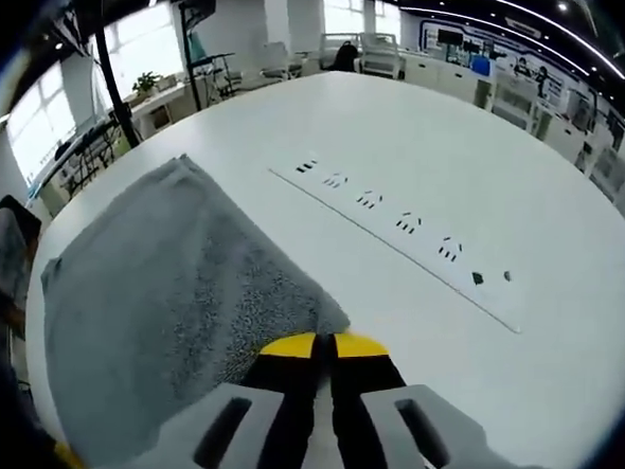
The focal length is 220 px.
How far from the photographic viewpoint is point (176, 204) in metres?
0.218

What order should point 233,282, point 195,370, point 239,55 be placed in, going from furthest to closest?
1. point 239,55
2. point 233,282
3. point 195,370

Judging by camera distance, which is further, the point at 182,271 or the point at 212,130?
the point at 212,130

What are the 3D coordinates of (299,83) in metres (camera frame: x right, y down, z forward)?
(-0.044, -0.476, 0.588)

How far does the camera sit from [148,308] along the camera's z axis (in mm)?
134

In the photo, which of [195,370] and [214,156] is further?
[214,156]

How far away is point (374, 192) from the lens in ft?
0.679

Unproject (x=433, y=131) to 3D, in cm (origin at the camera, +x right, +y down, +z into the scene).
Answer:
(19.9, -17.0, 30.2)

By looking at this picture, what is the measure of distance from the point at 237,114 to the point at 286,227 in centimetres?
36.9

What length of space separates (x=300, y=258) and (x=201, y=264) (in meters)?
0.079

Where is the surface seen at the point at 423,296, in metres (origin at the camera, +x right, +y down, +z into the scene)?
(0.075, 0.042, 0.134)

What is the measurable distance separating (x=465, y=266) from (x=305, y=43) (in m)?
4.756

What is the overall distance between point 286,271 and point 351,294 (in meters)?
0.045

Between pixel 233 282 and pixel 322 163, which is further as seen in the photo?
pixel 322 163

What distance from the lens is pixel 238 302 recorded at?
0.132 m

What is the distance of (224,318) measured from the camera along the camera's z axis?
126mm

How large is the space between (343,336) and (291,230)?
10.2cm

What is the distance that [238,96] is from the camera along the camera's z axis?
1.801ft

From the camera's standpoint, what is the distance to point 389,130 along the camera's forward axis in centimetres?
30.0

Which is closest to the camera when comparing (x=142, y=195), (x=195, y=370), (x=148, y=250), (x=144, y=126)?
(x=195, y=370)

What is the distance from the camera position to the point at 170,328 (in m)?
0.120

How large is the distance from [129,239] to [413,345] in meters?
0.285

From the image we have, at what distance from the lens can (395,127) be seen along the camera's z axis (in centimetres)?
30.8
